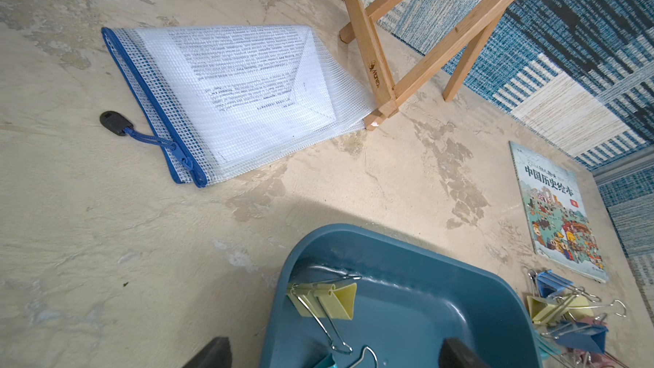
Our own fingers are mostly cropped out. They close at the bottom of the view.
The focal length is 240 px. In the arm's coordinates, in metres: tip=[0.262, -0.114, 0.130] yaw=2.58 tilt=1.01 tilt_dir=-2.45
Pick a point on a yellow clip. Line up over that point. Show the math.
Yellow clip: at (336, 297)
Where the gripper would land: (273, 346)
Gap right in the picture ≈ 0.027 m
Gap up in the picture ≈ 0.028 m
Picture right, in the arm's axes = (cos(yaw), sin(yaw)) = (cos(2.58), sin(2.58)) = (-0.846, 0.533)
Picture up, in the arm's axes = (-sin(yaw), cos(yaw)) = (-0.533, -0.846)
Move = gap right · picture right + gap up · picture up = 0.027 · (-0.846, 0.533) + 0.028 · (-0.533, -0.846) = (-0.038, -0.009) m
Target = tip + move = (0.262, -0.114) + (-0.038, -0.009) = (0.224, -0.123) m
Distance to move = √((-0.038)² + (-0.009)²) = 0.039 m
Lined up already (within 0.02 m)? 0.039 ≥ 0.02, so no
